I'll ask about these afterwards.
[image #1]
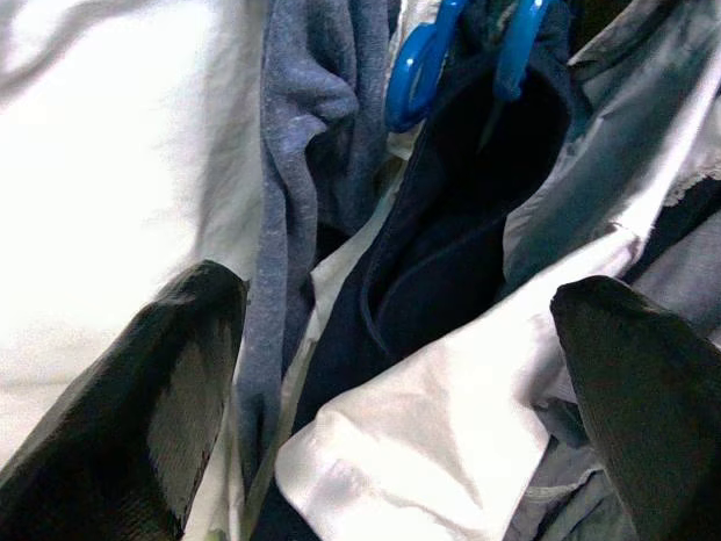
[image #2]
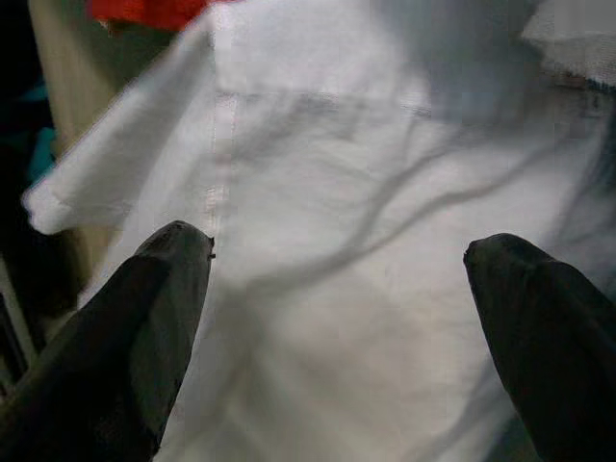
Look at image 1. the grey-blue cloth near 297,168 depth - 185 mm
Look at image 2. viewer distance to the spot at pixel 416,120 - 149 mm
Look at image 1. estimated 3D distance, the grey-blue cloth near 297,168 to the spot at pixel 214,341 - 115 mm
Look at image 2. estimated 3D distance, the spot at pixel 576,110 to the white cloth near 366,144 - 82 mm
